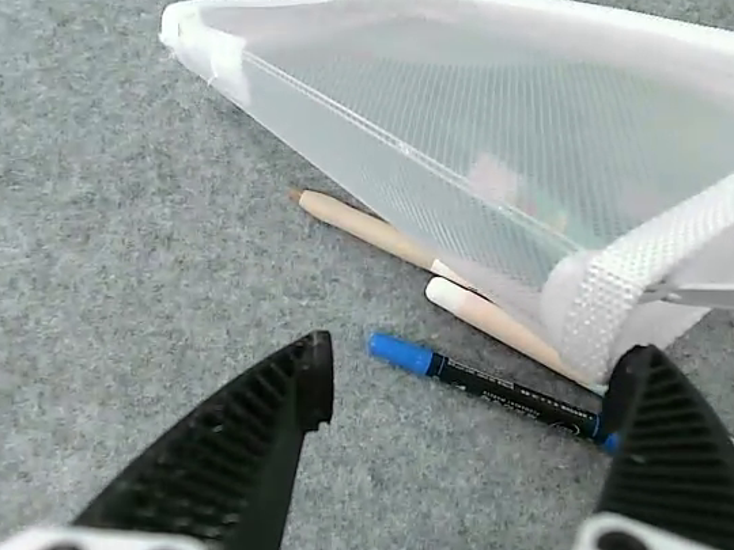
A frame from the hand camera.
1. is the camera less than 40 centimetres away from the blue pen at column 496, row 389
yes
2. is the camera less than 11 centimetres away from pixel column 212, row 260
no
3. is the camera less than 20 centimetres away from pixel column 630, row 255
yes
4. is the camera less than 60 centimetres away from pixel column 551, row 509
yes
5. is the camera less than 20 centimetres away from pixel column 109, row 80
no
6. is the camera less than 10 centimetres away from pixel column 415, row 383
no
